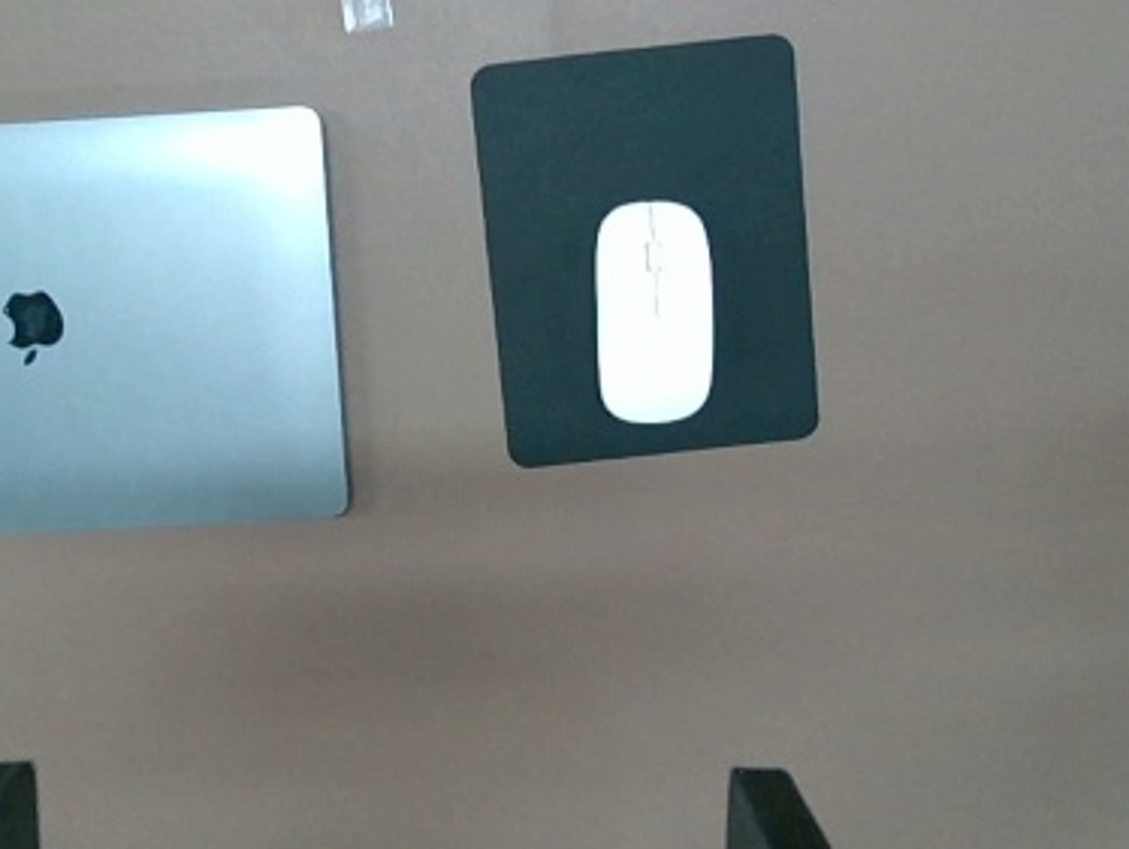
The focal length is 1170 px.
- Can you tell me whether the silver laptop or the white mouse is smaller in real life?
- the white mouse
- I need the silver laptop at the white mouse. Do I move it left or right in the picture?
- right
